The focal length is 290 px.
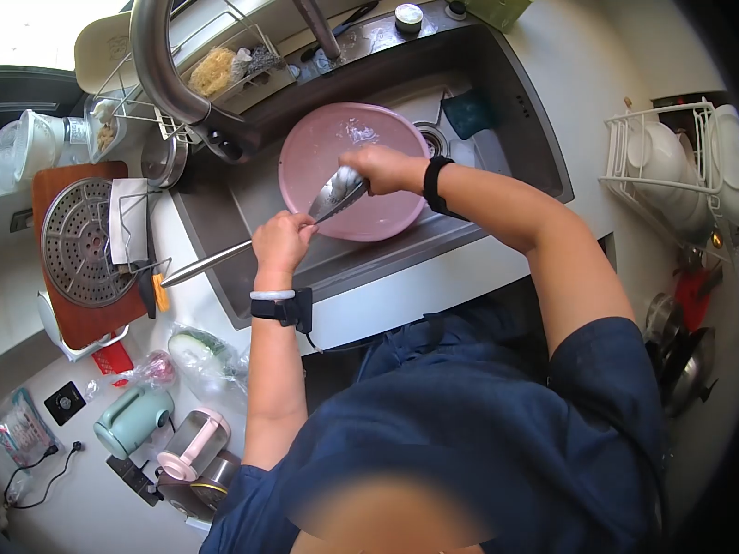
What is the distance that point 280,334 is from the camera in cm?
36.9

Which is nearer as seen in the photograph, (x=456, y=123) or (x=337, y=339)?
(x=337, y=339)

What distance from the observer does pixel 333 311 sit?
1.692 ft

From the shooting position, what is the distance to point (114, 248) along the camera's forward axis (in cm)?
39.3

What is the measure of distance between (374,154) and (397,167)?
0.142 feet

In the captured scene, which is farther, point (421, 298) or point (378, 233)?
point (378, 233)

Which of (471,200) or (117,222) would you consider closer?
(471,200)

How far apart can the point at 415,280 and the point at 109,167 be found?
652mm

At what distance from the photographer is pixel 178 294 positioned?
0.547 metres

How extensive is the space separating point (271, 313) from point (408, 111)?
1.833 ft

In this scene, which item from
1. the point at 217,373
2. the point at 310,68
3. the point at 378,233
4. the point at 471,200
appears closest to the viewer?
the point at 471,200

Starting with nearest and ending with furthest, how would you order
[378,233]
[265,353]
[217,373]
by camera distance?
[265,353] → [217,373] → [378,233]

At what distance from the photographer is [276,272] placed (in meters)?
0.380

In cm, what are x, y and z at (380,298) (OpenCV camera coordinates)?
(2.0, 3.7, 50.3)

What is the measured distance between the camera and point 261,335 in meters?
0.362

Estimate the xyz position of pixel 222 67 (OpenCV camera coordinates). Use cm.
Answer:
(-20.3, -31.0, 28.9)

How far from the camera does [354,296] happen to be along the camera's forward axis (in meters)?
0.506

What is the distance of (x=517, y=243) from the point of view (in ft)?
0.921

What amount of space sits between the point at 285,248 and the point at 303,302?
0.295ft

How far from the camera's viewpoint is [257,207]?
67.8 cm

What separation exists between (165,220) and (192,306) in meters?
0.207

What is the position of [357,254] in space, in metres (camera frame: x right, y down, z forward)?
(-0.028, -0.053, 0.666)

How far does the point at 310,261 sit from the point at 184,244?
29.6 cm
